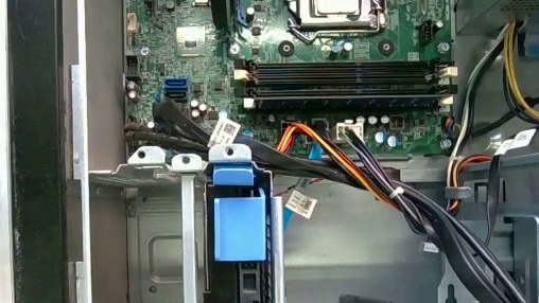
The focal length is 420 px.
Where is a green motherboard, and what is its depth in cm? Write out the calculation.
Location: (176, 41)
Edges: (125, 52), (450, 52)
Apparent size = 450 - 125 = 325 px
Physical size ≈ 24.3 cm
Depth = focal length * physical size / apparent size = 420 * 24.3 / 325 = 31.4 cm
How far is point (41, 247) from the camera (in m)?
0.155
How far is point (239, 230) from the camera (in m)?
0.172
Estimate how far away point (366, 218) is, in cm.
33.2
